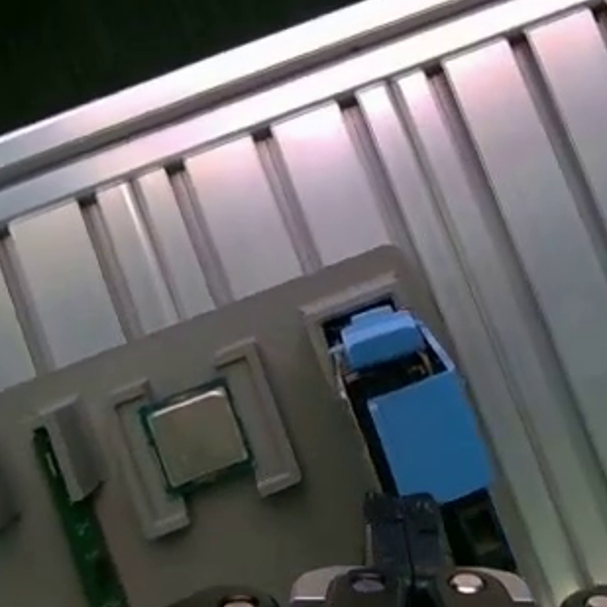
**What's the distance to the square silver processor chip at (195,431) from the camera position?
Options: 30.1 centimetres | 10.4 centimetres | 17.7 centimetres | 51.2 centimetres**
30.1 centimetres

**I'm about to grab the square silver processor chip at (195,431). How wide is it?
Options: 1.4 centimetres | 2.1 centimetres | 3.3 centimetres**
3.3 centimetres

